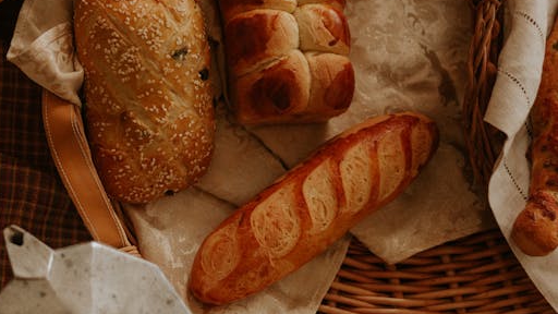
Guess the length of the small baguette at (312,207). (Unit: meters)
0.193 meters

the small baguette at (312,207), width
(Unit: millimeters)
54 millimeters

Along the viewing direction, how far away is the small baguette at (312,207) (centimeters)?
100.5 centimeters

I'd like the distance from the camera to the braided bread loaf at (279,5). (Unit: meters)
1.046 meters

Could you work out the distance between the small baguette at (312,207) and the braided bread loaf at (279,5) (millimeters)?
139 millimeters

